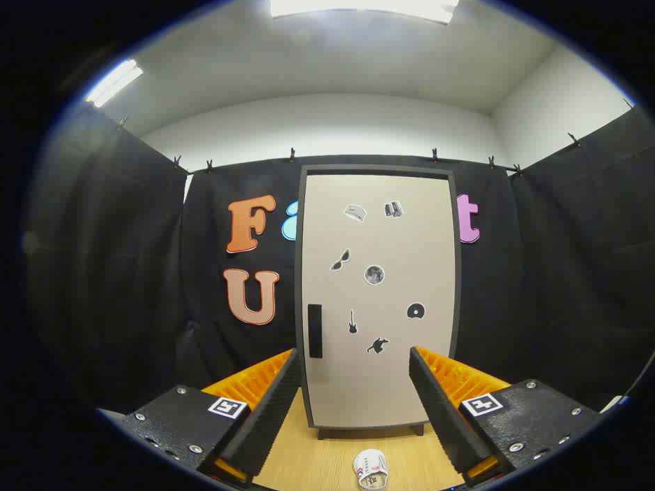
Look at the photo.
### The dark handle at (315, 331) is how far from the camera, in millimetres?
453 millimetres

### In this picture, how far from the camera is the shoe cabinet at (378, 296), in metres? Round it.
0.47 metres

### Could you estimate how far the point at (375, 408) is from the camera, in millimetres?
436 millimetres

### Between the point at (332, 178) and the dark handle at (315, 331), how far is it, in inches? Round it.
16 inches

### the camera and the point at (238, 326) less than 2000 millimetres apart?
yes

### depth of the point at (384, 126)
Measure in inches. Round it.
63 inches

